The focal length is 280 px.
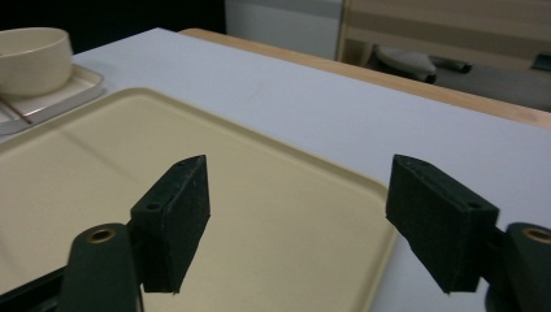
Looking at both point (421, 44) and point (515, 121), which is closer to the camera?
point (515, 121)

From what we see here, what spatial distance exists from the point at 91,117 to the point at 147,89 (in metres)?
0.078

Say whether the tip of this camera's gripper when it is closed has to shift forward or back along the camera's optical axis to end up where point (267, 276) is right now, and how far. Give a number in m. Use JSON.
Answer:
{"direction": "forward", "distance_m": 0.085}

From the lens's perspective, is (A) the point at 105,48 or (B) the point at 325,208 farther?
(A) the point at 105,48

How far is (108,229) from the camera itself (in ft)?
0.217

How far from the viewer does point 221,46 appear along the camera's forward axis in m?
0.543

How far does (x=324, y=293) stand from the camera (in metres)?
0.189

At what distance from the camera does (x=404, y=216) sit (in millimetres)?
91

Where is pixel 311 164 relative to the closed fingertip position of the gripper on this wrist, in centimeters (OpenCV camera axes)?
(2.7, 0.2, 16.9)

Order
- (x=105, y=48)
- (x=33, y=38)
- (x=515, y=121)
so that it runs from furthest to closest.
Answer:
(x=105, y=48) > (x=33, y=38) > (x=515, y=121)

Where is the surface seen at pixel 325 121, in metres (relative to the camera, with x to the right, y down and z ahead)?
(0.062, -0.042, 0.347)

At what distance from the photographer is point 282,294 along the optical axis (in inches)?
7.42

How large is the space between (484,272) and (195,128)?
307mm

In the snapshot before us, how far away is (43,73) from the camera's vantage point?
364mm

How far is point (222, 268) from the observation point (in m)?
0.202

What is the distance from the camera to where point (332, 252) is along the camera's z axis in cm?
21.1

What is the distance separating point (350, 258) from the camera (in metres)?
0.208

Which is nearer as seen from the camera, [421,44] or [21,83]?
[21,83]

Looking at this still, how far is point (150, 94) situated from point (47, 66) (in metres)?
0.130

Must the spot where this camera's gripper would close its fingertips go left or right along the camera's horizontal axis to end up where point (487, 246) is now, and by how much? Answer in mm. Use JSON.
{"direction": "right", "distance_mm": 42}

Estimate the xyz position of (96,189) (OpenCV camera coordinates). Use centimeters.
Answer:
(-16.5, 3.1, 25.9)

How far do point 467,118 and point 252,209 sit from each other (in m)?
0.297

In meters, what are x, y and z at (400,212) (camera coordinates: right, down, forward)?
(0.042, 0.019, 0.093)

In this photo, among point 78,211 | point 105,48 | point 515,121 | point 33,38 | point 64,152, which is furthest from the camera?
point 105,48

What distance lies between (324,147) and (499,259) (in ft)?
0.812

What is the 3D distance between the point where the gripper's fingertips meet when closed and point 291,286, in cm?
11.5

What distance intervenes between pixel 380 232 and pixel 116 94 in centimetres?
36.1
